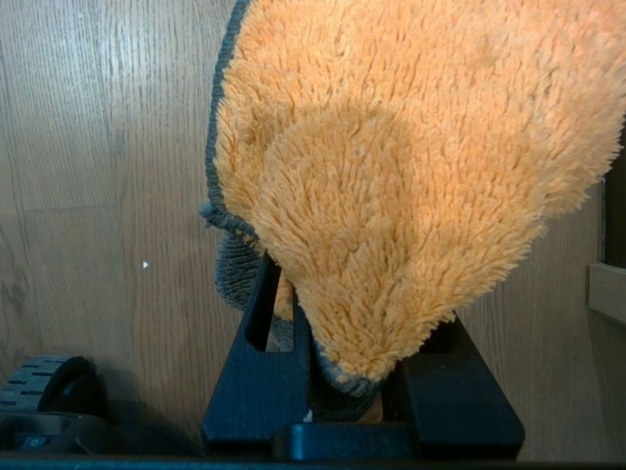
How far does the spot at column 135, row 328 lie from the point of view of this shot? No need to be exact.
Estimated at 0.57 metres.
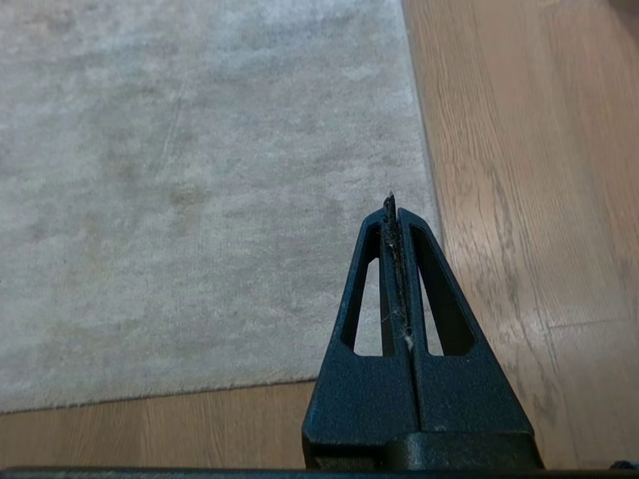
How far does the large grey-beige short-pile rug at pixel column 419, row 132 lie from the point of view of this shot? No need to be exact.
Estimated at 0.76 metres.
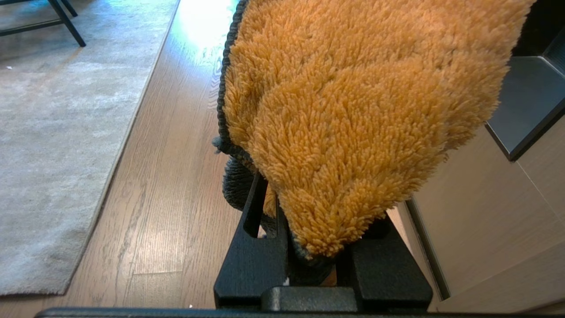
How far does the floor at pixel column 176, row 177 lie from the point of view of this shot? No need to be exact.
Estimated at 0.91 metres.
